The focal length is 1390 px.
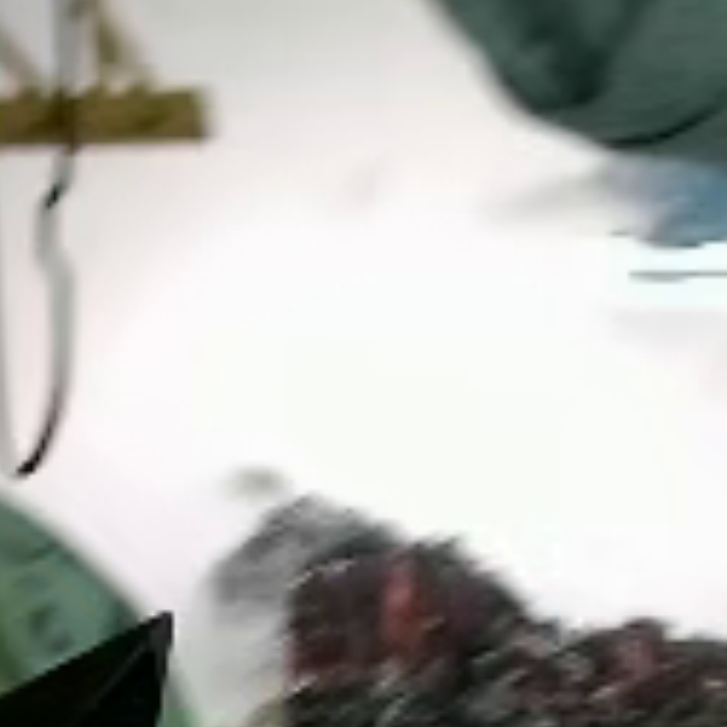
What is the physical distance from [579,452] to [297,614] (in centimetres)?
11.6

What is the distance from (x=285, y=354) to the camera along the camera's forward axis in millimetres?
511

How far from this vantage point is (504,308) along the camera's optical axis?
1.676 feet

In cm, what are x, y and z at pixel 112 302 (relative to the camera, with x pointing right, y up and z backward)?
(-9.3, 2.2, -52.1)

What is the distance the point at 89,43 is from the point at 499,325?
0.642ft

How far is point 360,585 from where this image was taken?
1.562 feet

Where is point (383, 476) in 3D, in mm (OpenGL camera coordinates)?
(7, -40, -495)

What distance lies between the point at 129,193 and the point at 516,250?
14.7 centimetres

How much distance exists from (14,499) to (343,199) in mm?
163

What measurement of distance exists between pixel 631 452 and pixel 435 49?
0.576 feet

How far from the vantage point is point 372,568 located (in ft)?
1.58

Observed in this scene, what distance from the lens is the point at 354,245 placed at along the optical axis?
52.2cm

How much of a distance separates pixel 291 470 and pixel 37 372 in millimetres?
101

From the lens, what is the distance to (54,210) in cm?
53.3

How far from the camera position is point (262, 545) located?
0.49m

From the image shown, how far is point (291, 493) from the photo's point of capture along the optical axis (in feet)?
1.62

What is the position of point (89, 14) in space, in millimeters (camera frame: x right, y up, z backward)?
(-107, 136, -556)

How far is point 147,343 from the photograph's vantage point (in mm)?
516
